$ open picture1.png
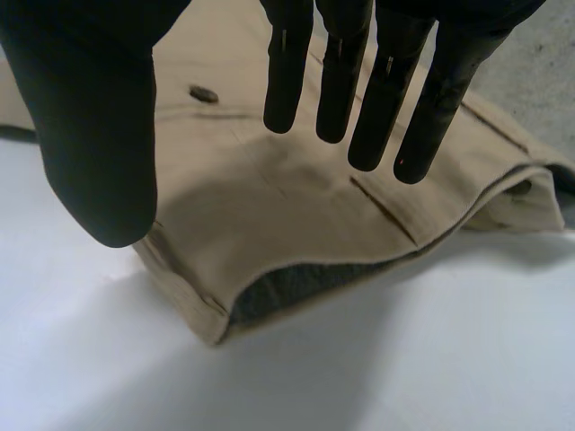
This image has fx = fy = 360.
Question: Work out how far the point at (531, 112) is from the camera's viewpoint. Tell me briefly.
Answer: It's about 510 mm away.

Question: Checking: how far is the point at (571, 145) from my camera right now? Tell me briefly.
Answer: Maybe 490 mm.

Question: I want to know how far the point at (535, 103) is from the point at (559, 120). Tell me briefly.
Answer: They're about 40 mm apart.

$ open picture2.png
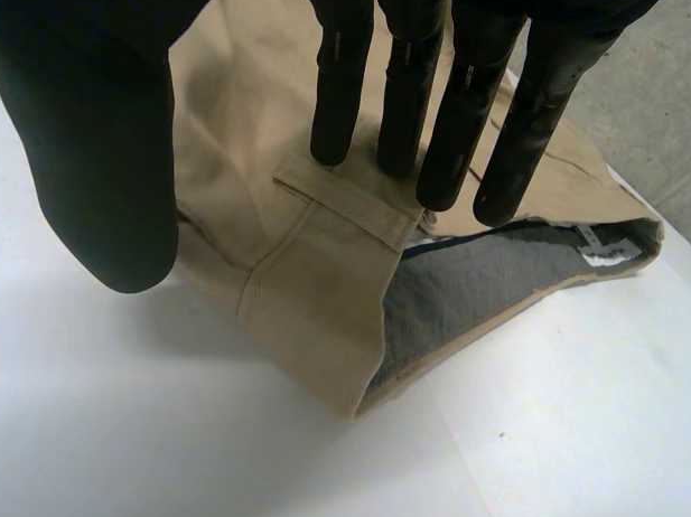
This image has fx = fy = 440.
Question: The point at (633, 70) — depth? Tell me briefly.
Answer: The depth is 606 mm.

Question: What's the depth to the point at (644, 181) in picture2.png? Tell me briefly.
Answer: Roughly 589 mm.

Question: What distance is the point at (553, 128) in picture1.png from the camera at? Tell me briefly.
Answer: Looks like 498 mm.

